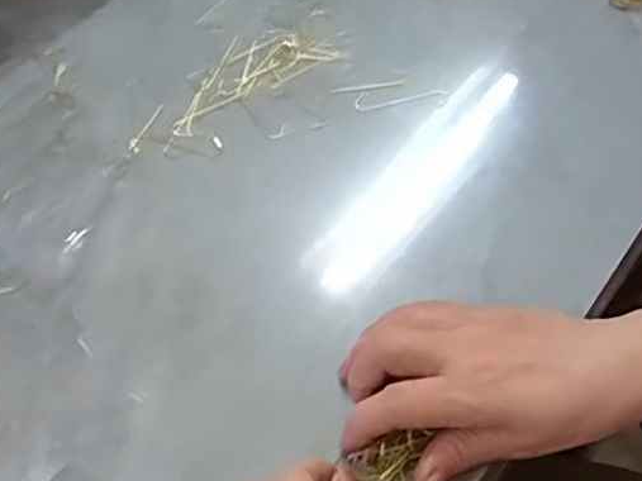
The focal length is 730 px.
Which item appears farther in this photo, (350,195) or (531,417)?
(350,195)

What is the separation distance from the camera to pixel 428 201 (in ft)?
1.472

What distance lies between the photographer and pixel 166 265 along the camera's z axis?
0.465 meters

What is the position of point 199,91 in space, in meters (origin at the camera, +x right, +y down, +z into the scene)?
(-0.086, -0.108, 0.543)

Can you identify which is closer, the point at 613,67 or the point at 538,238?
the point at 538,238

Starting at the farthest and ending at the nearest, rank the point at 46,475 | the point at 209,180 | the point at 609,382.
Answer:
the point at 209,180, the point at 46,475, the point at 609,382

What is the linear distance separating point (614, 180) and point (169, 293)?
11.11 inches

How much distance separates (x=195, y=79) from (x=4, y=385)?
24.4 centimetres

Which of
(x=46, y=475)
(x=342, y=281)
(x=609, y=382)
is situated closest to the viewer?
(x=609, y=382)

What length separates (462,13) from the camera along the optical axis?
54.4 cm

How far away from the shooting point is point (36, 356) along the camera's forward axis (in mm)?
436

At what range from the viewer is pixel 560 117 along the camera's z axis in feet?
1.544

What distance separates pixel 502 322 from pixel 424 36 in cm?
26.3

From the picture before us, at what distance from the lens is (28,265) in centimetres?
47.2

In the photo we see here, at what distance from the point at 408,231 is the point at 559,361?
13.5cm

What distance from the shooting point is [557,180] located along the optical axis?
44.6 cm

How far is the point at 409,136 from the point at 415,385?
197 millimetres

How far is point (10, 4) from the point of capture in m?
0.622

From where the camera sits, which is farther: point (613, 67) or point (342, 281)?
point (613, 67)

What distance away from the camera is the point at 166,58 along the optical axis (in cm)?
57.2

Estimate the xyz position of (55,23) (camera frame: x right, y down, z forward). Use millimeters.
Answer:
(-206, -172, 608)

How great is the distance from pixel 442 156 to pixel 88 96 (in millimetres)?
264

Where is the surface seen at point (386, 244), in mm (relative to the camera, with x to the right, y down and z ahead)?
(40, 3, 442)
